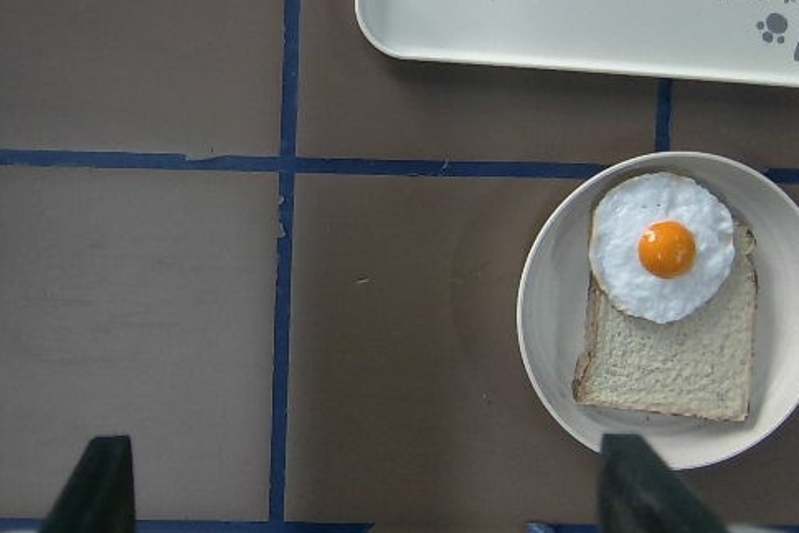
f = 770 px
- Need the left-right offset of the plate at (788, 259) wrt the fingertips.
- Right 0.289 metres.
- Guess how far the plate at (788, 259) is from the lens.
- 0.476 metres.
